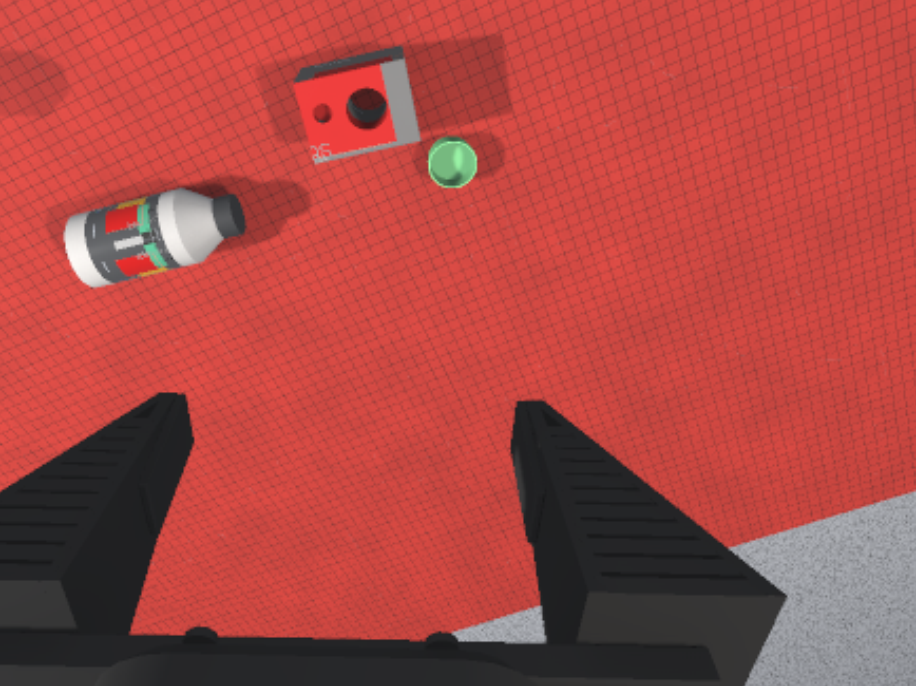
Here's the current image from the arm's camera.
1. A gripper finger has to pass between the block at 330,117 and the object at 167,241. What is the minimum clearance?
3 in
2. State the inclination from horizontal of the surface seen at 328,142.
0 deg
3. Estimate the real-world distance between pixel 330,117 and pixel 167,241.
6 in
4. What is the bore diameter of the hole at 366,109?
1 in
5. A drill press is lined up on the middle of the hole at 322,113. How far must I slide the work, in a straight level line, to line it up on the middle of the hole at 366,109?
1 in
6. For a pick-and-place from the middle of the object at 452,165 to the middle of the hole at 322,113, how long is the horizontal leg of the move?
4 in
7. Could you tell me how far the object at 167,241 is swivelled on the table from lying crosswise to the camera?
11 deg
